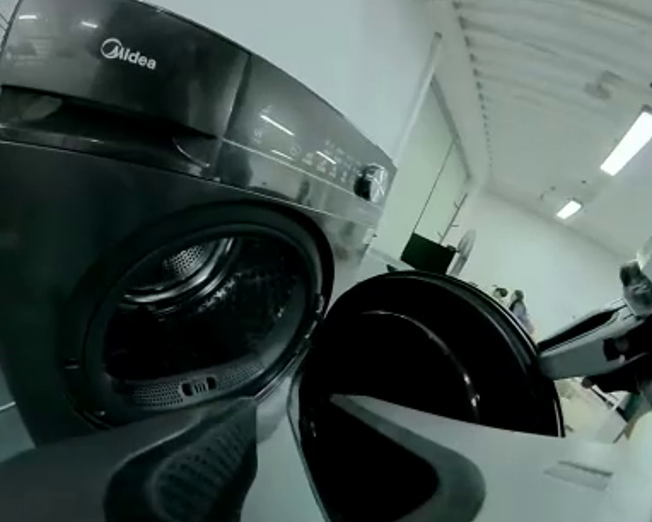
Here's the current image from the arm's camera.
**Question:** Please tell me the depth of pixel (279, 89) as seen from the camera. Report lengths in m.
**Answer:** 0.240 m, roughly.

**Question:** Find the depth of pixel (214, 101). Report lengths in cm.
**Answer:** Somewhere near 20.0 cm.

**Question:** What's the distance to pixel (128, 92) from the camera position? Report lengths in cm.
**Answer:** Roughly 14.9 cm from the viewpoint.

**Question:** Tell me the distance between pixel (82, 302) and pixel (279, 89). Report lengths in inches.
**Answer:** 11.8 in or so.

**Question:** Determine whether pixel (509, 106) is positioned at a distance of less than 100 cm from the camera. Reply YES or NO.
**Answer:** NO

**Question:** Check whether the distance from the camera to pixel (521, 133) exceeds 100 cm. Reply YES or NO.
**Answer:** YES

